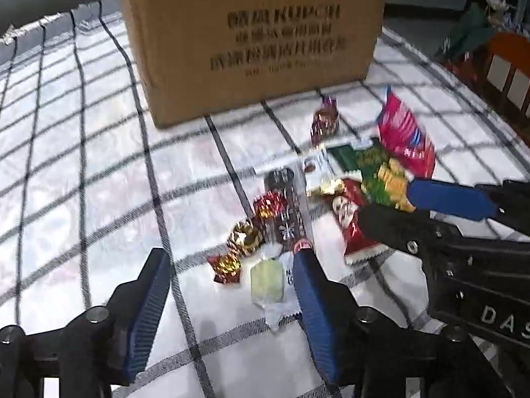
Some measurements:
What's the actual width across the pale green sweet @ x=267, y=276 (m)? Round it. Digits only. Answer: 0.02
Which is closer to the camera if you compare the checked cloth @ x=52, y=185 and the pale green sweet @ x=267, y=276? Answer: pale green sweet
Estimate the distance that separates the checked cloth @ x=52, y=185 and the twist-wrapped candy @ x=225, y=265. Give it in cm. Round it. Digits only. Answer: 16
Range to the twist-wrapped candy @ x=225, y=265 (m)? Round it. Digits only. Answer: 0.18
